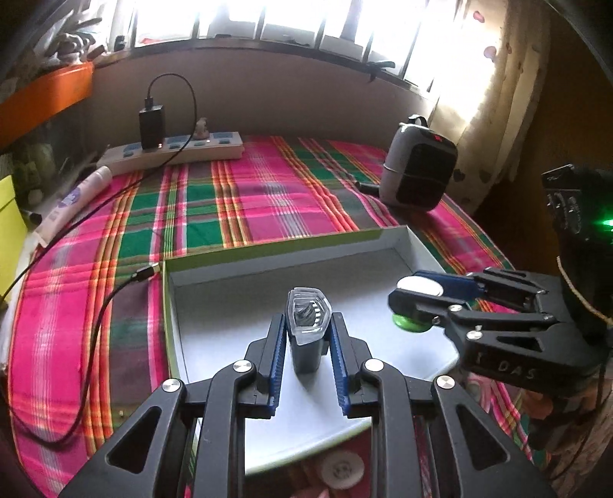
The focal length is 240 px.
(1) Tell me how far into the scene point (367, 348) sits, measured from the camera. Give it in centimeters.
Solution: Approximately 9.1 cm.
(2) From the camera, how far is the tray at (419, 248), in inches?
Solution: 9.2 in or so.
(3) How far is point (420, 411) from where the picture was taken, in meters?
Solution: Looks like 0.062 m.
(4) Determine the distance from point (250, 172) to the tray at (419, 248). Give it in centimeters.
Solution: Looks like 25.5 cm.
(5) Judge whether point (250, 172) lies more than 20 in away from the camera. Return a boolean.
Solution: false
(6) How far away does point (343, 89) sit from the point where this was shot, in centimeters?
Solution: It's roughly 47.0 cm from the lens.
